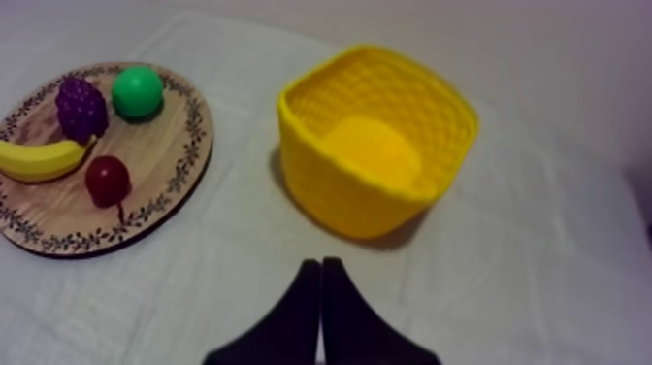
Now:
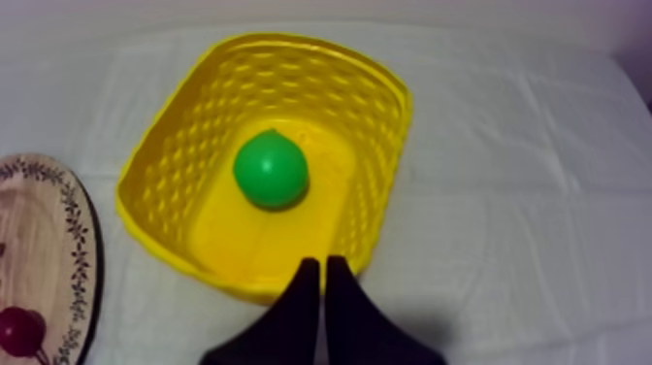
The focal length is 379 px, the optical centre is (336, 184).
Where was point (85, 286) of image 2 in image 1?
[190, 171]
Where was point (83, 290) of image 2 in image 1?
[187, 173]
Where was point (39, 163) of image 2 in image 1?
[169, 77]
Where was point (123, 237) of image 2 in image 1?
[232, 152]
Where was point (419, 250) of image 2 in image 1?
[453, 238]
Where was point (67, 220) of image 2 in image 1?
[187, 123]
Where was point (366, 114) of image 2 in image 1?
[441, 134]
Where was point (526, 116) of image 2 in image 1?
[544, 185]
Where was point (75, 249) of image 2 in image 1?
[188, 143]
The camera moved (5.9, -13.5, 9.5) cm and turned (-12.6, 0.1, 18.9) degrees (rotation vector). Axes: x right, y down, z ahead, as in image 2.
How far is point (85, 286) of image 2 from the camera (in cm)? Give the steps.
Same point in image 1: (190, 171)
Lens distortion: too large to triangulate
Depth by eye ≈ 27.2 cm
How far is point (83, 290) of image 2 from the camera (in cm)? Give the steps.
Same point in image 1: (187, 173)
Lens distortion: too large to triangulate
Depth by eye ≈ 27.1 cm
